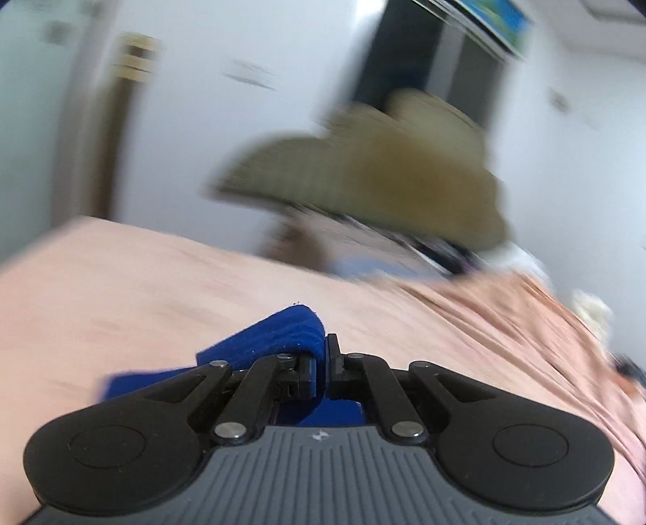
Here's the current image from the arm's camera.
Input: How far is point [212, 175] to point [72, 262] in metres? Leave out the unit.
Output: 0.938
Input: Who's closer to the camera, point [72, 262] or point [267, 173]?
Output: point [72, 262]
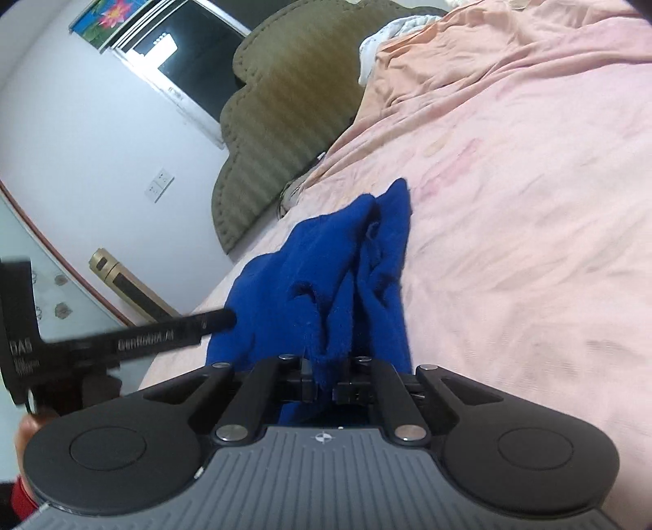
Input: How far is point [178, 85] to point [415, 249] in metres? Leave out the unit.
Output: 1.736
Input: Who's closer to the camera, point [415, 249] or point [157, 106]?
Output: point [415, 249]
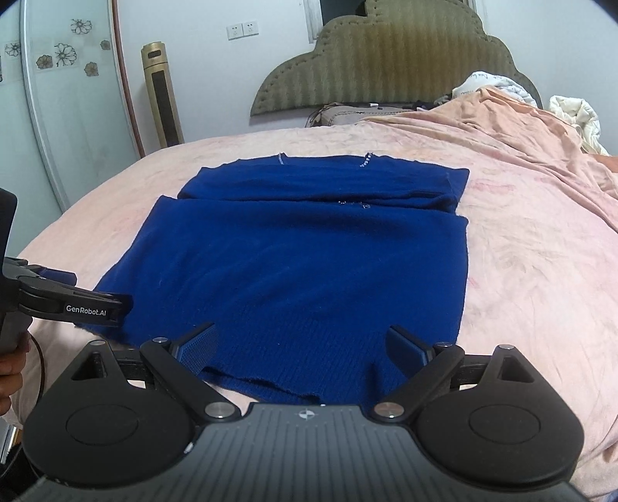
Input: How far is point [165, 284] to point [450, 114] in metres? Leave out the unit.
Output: 0.900
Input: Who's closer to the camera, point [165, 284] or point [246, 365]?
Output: point [246, 365]
